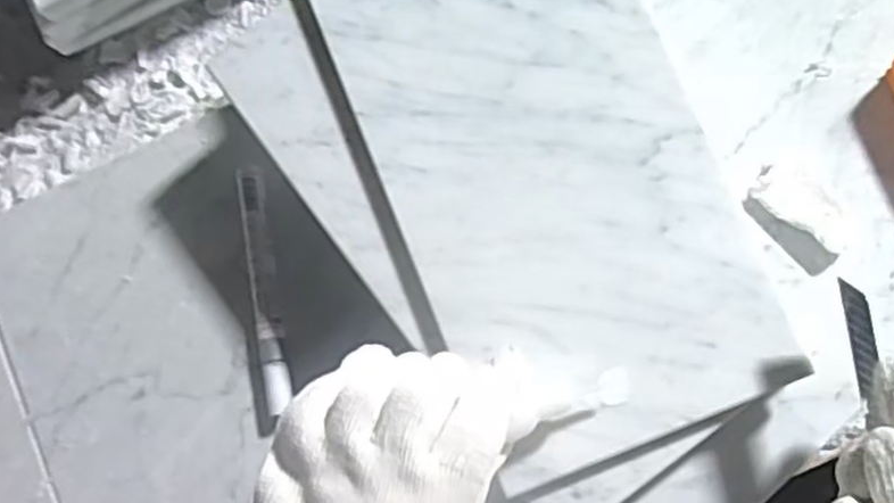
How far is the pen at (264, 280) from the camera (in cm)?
48.5
